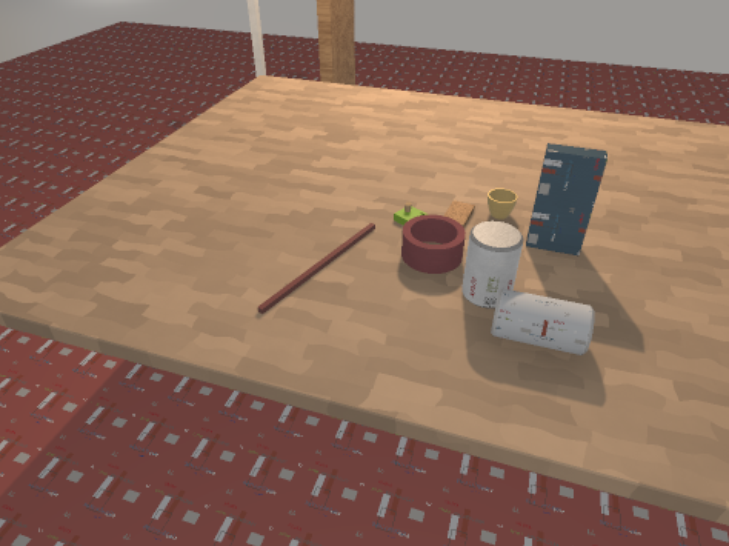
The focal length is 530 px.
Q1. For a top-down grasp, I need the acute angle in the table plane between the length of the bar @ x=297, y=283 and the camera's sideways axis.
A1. 53 deg

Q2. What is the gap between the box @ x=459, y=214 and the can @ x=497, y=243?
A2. 13.7 cm

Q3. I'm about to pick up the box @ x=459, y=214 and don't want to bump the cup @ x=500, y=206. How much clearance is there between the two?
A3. 2.5 cm

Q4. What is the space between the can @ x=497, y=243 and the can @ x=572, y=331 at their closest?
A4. 0.9 cm

